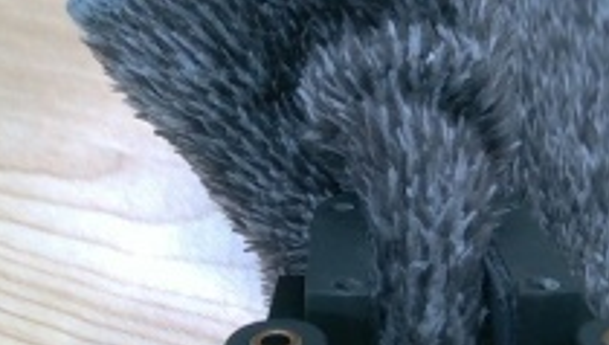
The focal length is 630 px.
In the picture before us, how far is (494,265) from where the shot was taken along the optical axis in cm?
7.9

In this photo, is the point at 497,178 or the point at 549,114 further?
the point at 549,114

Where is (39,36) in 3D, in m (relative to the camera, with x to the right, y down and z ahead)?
(-0.075, -0.039, 0.190)

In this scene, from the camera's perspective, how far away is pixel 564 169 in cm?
10.8

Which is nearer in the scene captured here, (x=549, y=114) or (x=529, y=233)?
(x=529, y=233)

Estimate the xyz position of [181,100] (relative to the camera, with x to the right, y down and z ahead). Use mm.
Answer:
(-19, -11, 100)

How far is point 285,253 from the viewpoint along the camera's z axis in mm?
106

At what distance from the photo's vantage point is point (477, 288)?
0.264ft

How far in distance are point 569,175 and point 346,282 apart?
0.175ft

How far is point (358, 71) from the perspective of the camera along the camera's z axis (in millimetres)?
91

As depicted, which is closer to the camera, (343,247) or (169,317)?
(343,247)

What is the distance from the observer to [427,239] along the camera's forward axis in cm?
8.2

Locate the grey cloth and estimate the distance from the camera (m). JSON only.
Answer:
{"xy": [404, 88], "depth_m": 0.089}

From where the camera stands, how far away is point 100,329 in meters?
0.142

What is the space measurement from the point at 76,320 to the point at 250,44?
0.273ft

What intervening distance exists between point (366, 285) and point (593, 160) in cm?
5.7

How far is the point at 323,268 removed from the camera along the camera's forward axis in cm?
7.8
